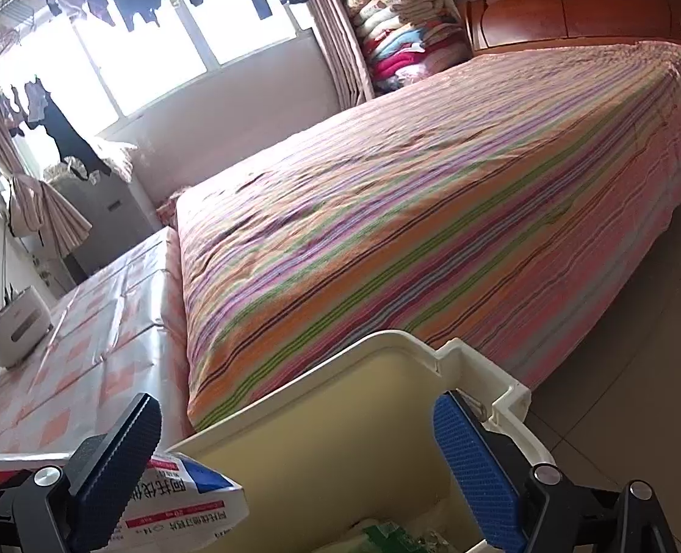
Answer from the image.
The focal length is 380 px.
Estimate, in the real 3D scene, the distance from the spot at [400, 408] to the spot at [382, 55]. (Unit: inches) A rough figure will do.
107 inches
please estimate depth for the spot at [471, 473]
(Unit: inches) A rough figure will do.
3 inches
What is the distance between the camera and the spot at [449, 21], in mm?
2067 millimetres
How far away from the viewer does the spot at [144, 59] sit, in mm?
2146 millimetres
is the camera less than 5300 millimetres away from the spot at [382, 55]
yes
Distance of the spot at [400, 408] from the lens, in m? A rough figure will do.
0.26 metres
